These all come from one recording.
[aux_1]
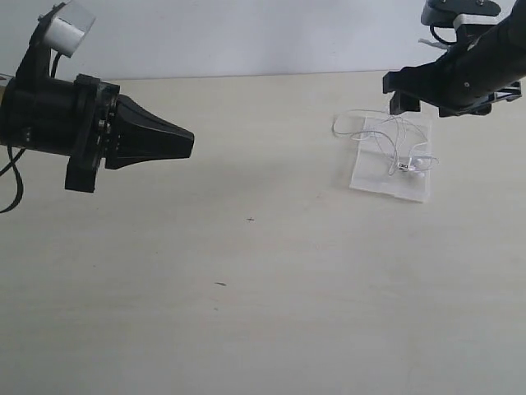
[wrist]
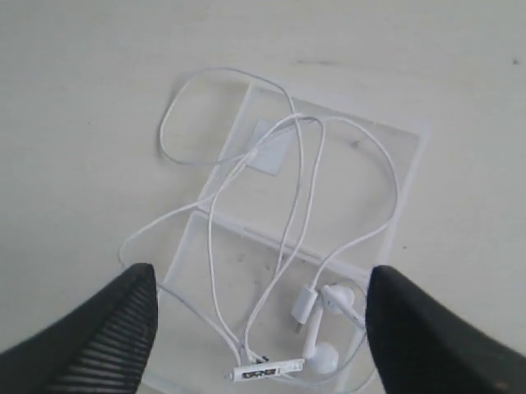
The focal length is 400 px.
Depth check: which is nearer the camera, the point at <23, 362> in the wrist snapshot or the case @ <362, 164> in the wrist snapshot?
The closer one is the point at <23, 362> in the wrist snapshot.
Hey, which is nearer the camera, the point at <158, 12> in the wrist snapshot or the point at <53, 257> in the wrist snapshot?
The point at <53, 257> in the wrist snapshot is closer to the camera.
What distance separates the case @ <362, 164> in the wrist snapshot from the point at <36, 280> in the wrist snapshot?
My estimate is 214mm.
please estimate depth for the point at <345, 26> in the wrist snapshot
273mm.
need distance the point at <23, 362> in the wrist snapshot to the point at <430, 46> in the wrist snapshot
My estimate is 268mm.
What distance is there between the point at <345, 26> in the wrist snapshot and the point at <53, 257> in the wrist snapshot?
Approximately 241mm.
